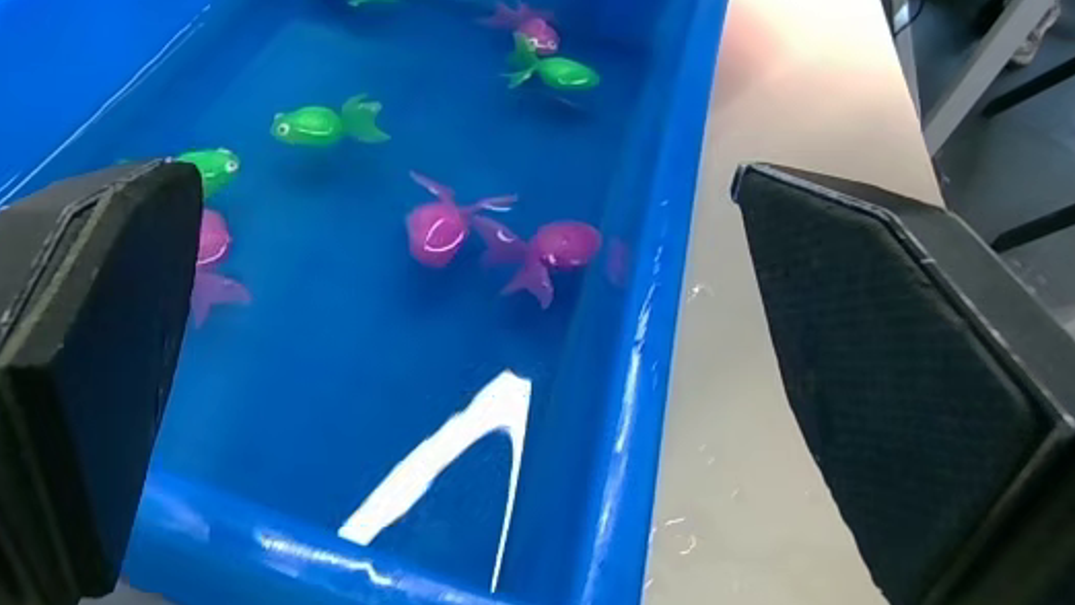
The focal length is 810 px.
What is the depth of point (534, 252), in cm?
24.9
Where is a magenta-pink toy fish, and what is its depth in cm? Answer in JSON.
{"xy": [437, 225], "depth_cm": 24.8}
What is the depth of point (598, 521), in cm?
13.1
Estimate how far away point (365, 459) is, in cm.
20.2
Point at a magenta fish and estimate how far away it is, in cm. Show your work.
Location: (530, 23)
Endpoints: (497, 9), (559, 43)
Apparent span = sqrt((559 - 497)^2 + (43 - 9)^2) = 71 px
Physical span: about 3.0 cm
Depth = focal length * physical span / apparent span = 810 * 3.0 / 71 = 34.2 cm
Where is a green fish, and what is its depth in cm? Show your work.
Location: (309, 126)
Endpoints: (272, 123), (375, 118)
Apparent span = sqrt((375 - 272)^2 + (123 - 118)^2) = 103 px
Physical span: about 3.7 cm
Depth = focal length * physical span / apparent span = 810 * 3.7 / 103 = 29.1 cm
